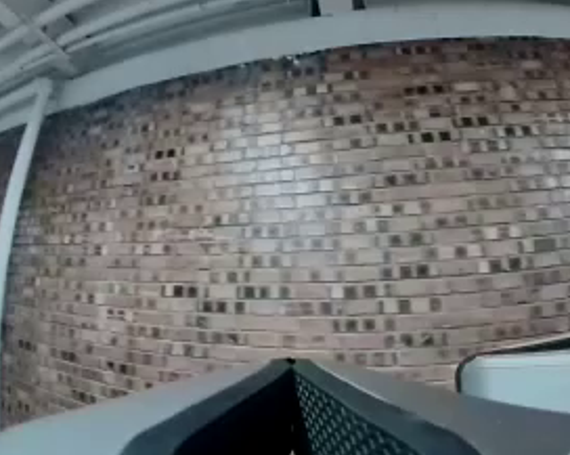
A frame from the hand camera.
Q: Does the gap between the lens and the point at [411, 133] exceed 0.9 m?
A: yes
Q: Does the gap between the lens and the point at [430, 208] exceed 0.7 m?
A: yes
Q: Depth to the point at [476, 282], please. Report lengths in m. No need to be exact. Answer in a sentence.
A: Looking through the camera, the point at [476, 282] is about 1.1 m away.
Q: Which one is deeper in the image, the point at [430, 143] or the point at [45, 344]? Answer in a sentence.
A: Ranking the point at [45, 344] and the point at [430, 143] by depth, the farther comes out as the point at [45, 344].
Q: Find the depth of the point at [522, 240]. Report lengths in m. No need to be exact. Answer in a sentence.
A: The camera sees the point at [522, 240] at a depth of 1.1 m.
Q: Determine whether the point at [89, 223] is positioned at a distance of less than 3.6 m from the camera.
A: yes
